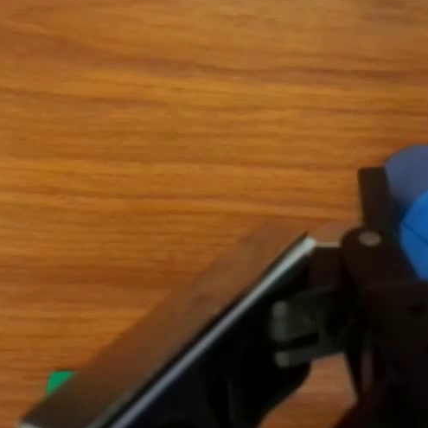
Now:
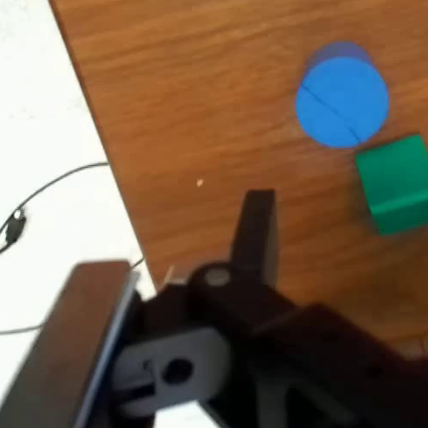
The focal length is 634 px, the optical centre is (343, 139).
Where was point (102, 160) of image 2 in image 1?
hidden
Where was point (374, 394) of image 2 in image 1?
on the gripper
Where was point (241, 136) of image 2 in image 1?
out of view
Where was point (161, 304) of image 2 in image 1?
on the gripper
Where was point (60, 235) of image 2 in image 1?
out of view
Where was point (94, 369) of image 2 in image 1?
on the gripper
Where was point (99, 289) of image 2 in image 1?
on the gripper
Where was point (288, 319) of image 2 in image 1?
on the gripper
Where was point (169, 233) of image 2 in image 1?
out of view
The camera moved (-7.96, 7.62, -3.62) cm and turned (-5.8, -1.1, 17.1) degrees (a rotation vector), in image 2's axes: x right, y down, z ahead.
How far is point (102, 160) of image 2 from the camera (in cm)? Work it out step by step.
Same point in image 1: hidden, so can't triangulate
Depth by eye ≈ 108.4 cm
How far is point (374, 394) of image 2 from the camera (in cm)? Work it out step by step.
Same point in image 1: it moves with the camera, so can't triangulate
Depth by eye ≈ 7.9 cm
